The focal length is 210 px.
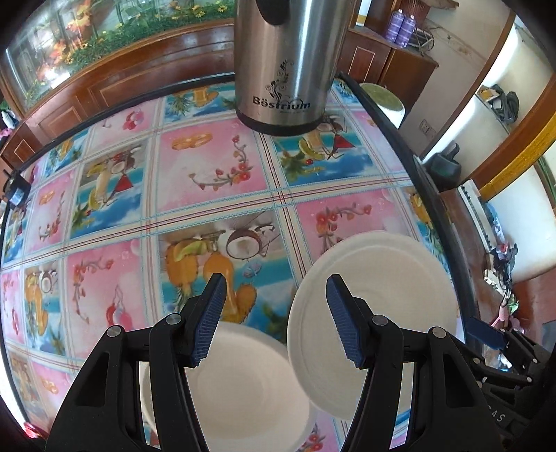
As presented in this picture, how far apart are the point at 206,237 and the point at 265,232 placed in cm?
5.6

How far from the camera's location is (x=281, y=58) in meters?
0.161

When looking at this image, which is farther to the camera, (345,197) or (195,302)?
(345,197)

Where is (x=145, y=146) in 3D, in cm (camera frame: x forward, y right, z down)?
(23.4, -17.3, -10.8)

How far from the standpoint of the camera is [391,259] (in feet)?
0.521

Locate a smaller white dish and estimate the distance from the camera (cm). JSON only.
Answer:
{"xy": [243, 382], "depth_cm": 14.4}

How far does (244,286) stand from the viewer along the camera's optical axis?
18.1cm

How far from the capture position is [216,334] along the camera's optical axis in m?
0.130

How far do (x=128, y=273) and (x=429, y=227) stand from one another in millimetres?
346

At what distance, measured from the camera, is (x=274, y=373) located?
0.142 m

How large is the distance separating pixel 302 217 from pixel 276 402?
6.83 inches

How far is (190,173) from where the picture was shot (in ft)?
0.726

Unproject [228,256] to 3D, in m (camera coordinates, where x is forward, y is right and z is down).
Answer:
(0.191, -0.043, 0.026)

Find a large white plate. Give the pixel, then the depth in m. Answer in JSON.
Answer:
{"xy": [378, 298], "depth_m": 0.172}

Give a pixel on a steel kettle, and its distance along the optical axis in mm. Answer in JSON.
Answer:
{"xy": [285, 62], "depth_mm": 164}

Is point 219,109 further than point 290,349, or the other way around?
point 219,109

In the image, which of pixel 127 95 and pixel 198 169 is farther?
pixel 127 95

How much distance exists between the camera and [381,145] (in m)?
0.265

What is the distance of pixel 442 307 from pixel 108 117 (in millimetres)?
530

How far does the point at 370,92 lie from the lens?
0.783 metres
